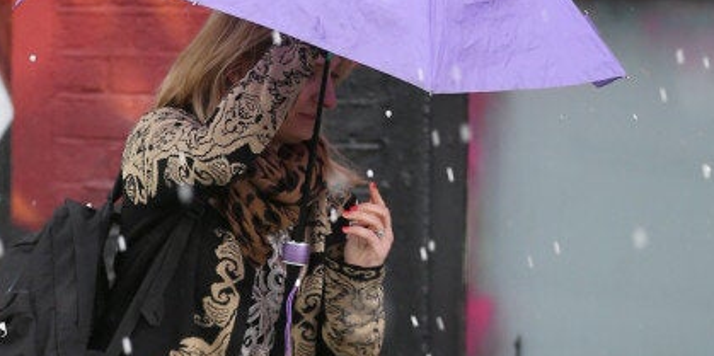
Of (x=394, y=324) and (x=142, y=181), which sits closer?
(x=142, y=181)

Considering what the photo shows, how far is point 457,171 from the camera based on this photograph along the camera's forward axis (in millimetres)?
10363

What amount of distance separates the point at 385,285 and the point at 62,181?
4.05 feet

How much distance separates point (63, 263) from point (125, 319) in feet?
0.54

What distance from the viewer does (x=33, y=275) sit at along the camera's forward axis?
226 inches

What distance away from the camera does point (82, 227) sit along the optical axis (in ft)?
19.2

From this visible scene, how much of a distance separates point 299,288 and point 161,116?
1.73ft

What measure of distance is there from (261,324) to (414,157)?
170 inches

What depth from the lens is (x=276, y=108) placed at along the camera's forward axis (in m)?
5.58

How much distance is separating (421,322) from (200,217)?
4566 mm

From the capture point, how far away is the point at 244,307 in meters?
5.87

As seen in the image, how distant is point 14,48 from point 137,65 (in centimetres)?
50

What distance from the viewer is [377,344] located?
6.29 metres

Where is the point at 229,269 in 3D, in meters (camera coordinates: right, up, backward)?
(-0.25, -0.18, -5.83)

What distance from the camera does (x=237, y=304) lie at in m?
5.83

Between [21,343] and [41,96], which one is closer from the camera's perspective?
[21,343]

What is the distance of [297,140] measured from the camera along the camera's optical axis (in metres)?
6.04

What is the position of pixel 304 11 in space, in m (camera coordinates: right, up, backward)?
(-0.09, 0.28, -4.99)

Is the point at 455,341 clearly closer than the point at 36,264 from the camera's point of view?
No

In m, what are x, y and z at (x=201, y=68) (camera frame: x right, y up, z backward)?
(-0.31, 0.22, -5.87)

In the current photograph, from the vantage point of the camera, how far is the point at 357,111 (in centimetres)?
1030
